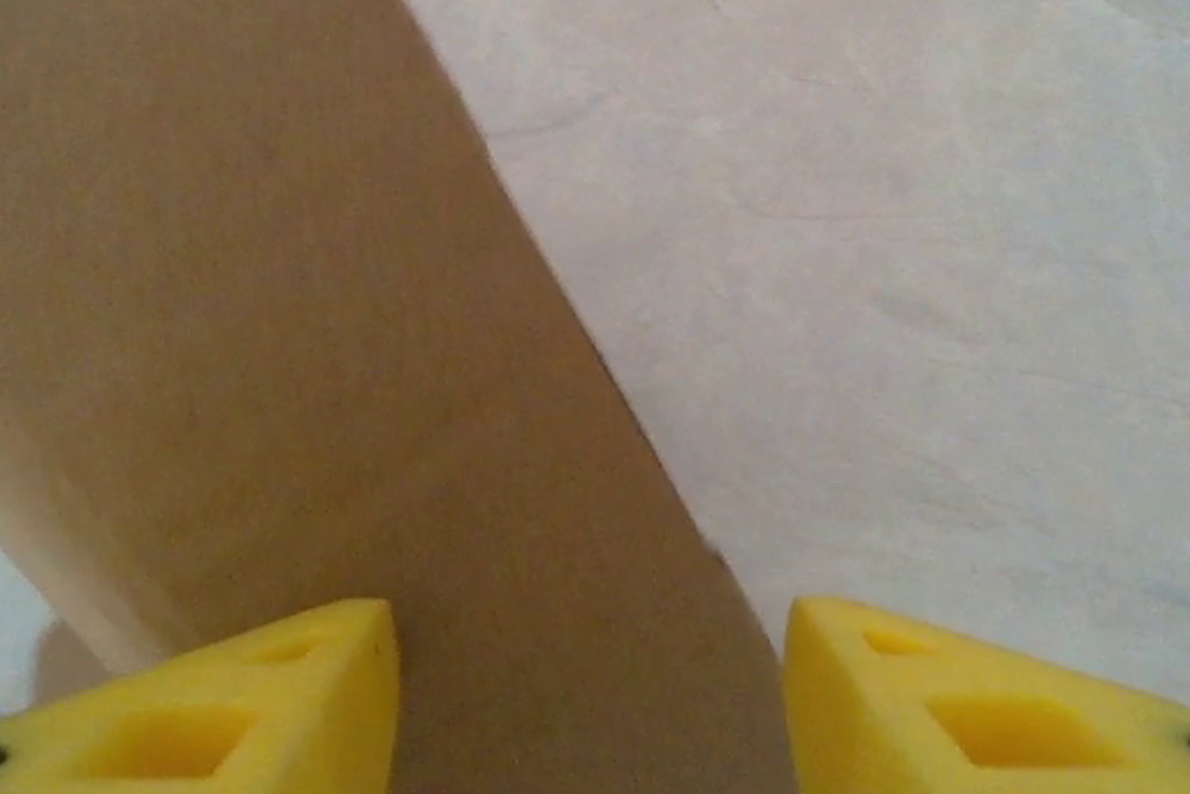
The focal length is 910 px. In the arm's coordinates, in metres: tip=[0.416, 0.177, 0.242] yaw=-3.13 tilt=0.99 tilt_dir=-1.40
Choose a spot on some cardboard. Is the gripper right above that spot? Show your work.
Cardboard: pixel (200, 293)
Where the gripper would land: (609, 659)
Offset right in the picture ≈ -0.031 m
Offset up in the picture ≈ 0.029 m
Picture right, in the arm's axes = (cos(yaw), sin(yaw)) = (cos(-3.13), sin(-3.13)) = (-1.000, -0.012)
Picture up, in the arm's axes = (-sin(yaw), cos(yaw)) = (0.012, -1.000)
Move = offset right × picture right + offset up × picture up = -0.031 × (-1.000, -0.012) + 0.029 × (0.012, -1.000) = (0.031, -0.029) m
Target = tip + move = (0.416, 0.177) + (0.031, -0.029) = (0.447, 0.148) m
Length of the move = √(0.031² + (-0.029)²) = 0.042 m
Lined up (within 0.02 m)? 0.042 ≥ 0.02, so no
